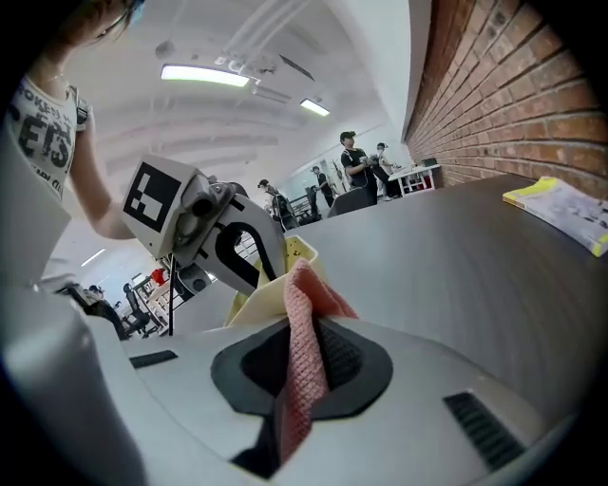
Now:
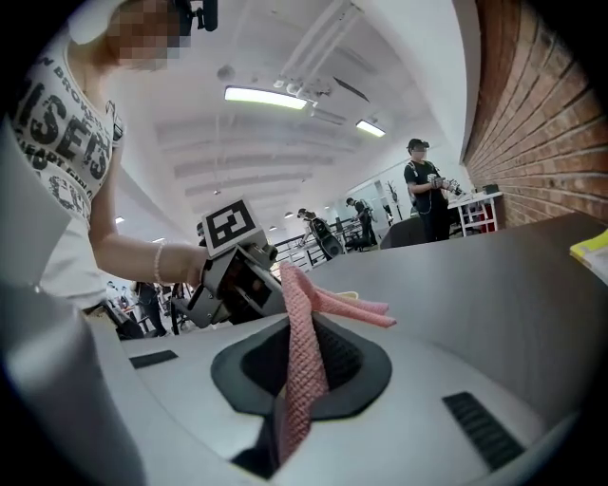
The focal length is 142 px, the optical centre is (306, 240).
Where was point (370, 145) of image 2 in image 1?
[315, 124]
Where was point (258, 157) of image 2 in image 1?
[197, 140]
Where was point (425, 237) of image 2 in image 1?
[368, 203]
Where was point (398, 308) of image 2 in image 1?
[343, 257]
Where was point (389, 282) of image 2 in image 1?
[334, 240]
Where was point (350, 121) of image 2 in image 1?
[294, 99]
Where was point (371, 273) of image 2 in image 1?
[318, 237]
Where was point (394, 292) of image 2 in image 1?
[338, 247]
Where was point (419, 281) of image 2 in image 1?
[360, 234]
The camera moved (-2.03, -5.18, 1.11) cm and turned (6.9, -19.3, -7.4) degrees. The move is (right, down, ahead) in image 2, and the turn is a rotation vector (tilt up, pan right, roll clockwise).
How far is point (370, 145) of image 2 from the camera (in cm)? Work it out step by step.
Match in image 1: (315, 124)
Lens distortion: too large to triangulate
Estimated depth ≈ 420.5 cm
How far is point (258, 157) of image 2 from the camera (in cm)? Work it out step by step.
Match in image 1: (197, 140)
Lens distortion: too large to triangulate
Estimated depth ≈ 353.4 cm
